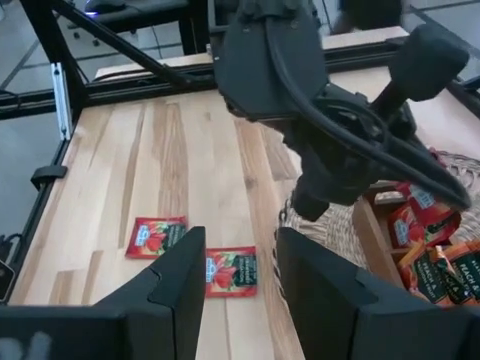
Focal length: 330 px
Measure how far the red tea sachet at pixel (231, 261) is from the gripper's fingertips. Measure in centimetres.
30.6 centimetres.
